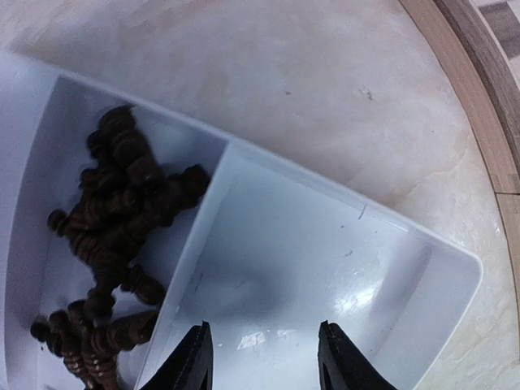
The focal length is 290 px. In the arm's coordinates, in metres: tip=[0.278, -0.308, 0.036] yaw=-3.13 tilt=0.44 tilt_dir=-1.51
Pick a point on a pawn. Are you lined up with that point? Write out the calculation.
Pawn: at (147, 288)
Going straight down, the gripper lands at: (265, 307)
Error right in the image ≈ -0.051 m
Error up in the image ≈ 0.012 m
Image right, in the arm's axes = (cos(yaw), sin(yaw)) = (cos(-3.13), sin(-3.13)) = (-1.000, -0.012)
Image up, in the arm's axes = (-sin(yaw), cos(yaw)) = (0.012, -1.000)
Move = error right × image right + error up × image up = -0.051 × (-1.000, -0.012) + 0.012 × (0.012, -1.000) = (0.051, -0.011) m
Goal = tip + move = (0.278, -0.308) + (0.051, -0.011) = (0.329, -0.319) m
Length of the move = √(0.051² + (-0.011)²) = 0.052 m
Lined up (within 0.02 m)? 0.052 ≥ 0.02, so no
